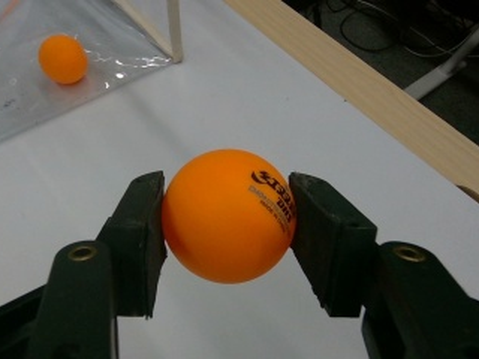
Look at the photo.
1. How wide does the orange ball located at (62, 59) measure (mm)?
38 mm.
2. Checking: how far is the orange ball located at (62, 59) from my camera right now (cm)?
27.0 cm.
